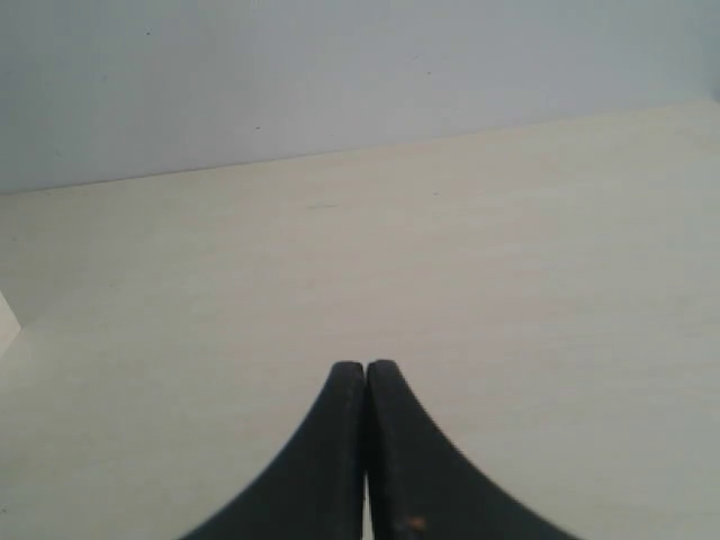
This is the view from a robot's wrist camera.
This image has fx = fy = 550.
Q1. Depth of the spot at pixel (317, 422) from the viewer in cm? A rough figure will do. Return JSON.
A1. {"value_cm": 9}

Q2. quick q: the spot at pixel (352, 457) under 10 cm from the cam? Return JSON.
A2. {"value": true}

Q3. How far into the scene is the spot at pixel (690, 172), counting from the camera in cm? A rough figure will do. Return JSON.
A3. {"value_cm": 52}

